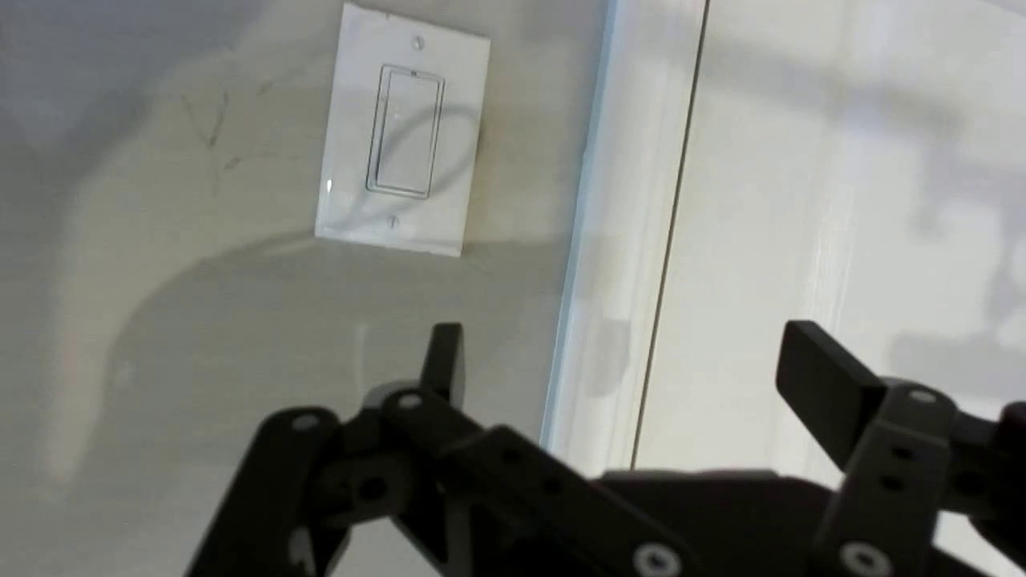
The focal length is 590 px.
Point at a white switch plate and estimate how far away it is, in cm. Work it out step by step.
Location: (411, 65)
Edge pixels: (328, 119), (477, 140)
Apparent size = √((477 − 328)² + (140 − 119)²) = 150 px
Actual size ≈ 7.8 cm
Depth = focal length × actual size ÷ apparent size = 590 × 7.8 ÷ 150 = 30.7 cm
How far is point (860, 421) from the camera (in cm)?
12.7
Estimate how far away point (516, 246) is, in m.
0.343
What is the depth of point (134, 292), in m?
0.292
